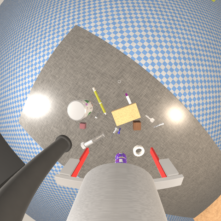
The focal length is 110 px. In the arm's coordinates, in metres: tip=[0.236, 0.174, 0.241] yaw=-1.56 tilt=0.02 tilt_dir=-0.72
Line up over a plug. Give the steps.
Plug: at (128, 98)
Where the gripper would land: (119, 116)
Error right in the image ~ 0.037 m
Error up in the image ~ 0.071 m
Image right, in the arm's axes = (cos(yaw), sin(yaw)) = (cos(-1.56), sin(-1.56)) = (0.011, -1.000)
Image up, in the arm's axes = (-sin(yaw), cos(yaw)) = (1.000, 0.011)
Move = error right * image right + error up * image up = 0.037 * (0.011, -1.000) + 0.071 * (1.000, 0.011) = (0.071, -0.036) m
Goal = tip + move = (0.236, 0.174) + (0.071, -0.036) = (0.307, 0.138) m
Distance to move = sqrt(0.071**2 + (-0.036)**2) = 0.080 m
Already lined up (within 0.02 m)? 0.080 >= 0.02, so no
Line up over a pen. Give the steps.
Pen: at (99, 100)
Where the gripper would land: (119, 116)
Error right in the image ~ -0.084 m
Error up in the image ~ 0.065 m
Image right, in the arm's axes = (cos(yaw), sin(yaw)) = (cos(-1.56), sin(-1.56)) = (0.011, -1.000)
Image up, in the arm's axes = (-sin(yaw), cos(yaw)) = (1.000, 0.011)
Move = error right * image right + error up * image up = -0.084 * (0.011, -1.000) + 0.065 * (1.000, 0.011) = (0.064, 0.085) m
Goal = tip + move = (0.236, 0.174) + (0.064, 0.085) = (0.300, 0.259) m
Distance to move = sqrt(0.064**2 + 0.085**2) = 0.106 m
Already lined up (within 0.02 m)? 0.106 >= 0.02, so no
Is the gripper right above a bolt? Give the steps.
Bolt: at (114, 131)
Where the gripper would land: (119, 116)
Error right in the image ~ -0.023 m
Error up in the image ~ -0.071 m
Image right, in the arm's axes = (cos(yaw), sin(yaw)) = (cos(-1.56), sin(-1.56)) = (0.011, -1.000)
Image up, in the arm's axes = (-sin(yaw), cos(yaw)) = (1.000, 0.011)
Move = error right * image right + error up * image up = -0.023 * (0.011, -1.000) + (-0.071) * (1.000, 0.011) = (-0.071, 0.022) m
Goal = tip + move = (0.236, 0.174) + (-0.071, 0.022) = (0.165, 0.196) m
Distance to move = sqrt((-0.071)**2 + 0.022**2) = 0.074 m
Lined up (within 0.02 m)? 0.074 >= 0.02, so no
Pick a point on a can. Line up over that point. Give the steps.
Can: at (79, 109)
Where the gripper would land: (119, 116)
Error right in the image ~ -0.136 m
Error up in the image ~ 0.040 m
Image right, in the arm's axes = (cos(yaw), sin(yaw)) = (cos(-1.56), sin(-1.56)) = (0.011, -1.000)
Image up, in the arm's axes = (-sin(yaw), cos(yaw)) = (1.000, 0.011)
Move = error right * image right + error up * image up = -0.136 * (0.011, -1.000) + 0.040 * (1.000, 0.011) = (0.039, 0.136) m
Goal = tip + move = (0.236, 0.174) + (0.039, 0.136) = (0.275, 0.310) m
Distance to move = sqrt(0.039**2 + 0.136**2) = 0.141 m
Already lined up (within 0.02 m)? 0.141 >= 0.02, so no
